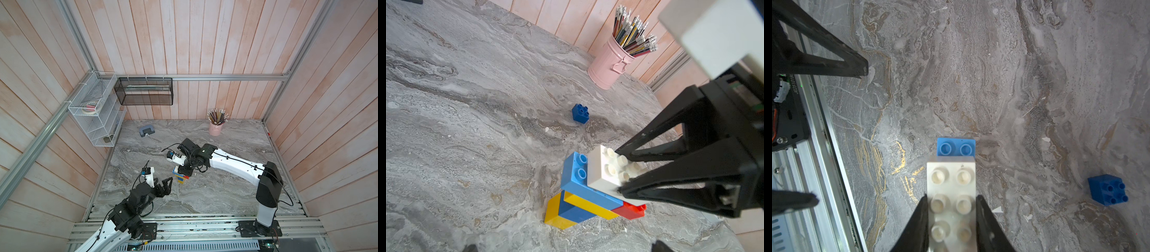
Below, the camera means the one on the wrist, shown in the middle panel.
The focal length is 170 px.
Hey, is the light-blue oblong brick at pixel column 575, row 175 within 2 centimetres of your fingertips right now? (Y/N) N.
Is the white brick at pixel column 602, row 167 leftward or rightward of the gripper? Right.
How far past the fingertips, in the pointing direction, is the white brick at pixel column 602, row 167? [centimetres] Around 5 centimetres.
